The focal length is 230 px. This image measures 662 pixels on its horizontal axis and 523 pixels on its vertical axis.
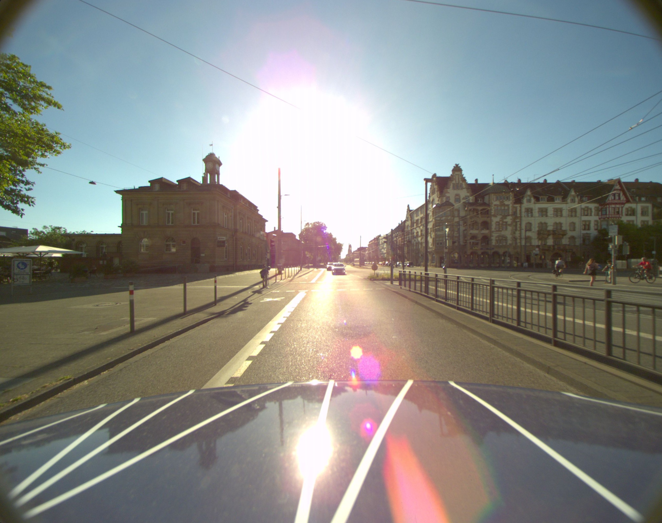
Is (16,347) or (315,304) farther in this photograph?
(315,304)

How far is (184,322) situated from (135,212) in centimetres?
3216

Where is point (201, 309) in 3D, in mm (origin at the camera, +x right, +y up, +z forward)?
(-4716, -1634, 8405)

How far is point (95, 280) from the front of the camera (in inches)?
816

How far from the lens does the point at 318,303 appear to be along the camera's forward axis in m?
9.39

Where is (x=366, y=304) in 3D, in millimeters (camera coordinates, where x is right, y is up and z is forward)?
(1284, -1532, 8740)

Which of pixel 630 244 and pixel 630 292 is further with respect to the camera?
pixel 630 244

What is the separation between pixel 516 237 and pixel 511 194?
10.7m

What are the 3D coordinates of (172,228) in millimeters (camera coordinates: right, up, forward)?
(-20199, 4516, 29325)

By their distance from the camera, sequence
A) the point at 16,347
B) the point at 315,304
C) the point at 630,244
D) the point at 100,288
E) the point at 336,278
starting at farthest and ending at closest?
the point at 630,244 > the point at 336,278 > the point at 100,288 > the point at 315,304 > the point at 16,347

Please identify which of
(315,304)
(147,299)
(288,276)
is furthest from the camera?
(288,276)

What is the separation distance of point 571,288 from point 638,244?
60.8 m

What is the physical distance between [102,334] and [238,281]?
14.5 meters

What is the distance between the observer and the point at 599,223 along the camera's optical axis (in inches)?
2239

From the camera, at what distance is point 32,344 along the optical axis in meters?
4.62

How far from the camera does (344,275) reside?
27646mm

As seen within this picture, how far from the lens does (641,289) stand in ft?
42.8

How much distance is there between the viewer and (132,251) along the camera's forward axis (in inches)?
1161

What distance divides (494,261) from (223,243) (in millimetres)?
60484

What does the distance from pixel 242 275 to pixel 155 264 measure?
13229 mm

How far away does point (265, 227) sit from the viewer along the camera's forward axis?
162 feet

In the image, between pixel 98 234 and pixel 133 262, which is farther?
pixel 98 234

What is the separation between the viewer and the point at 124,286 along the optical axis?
1703cm
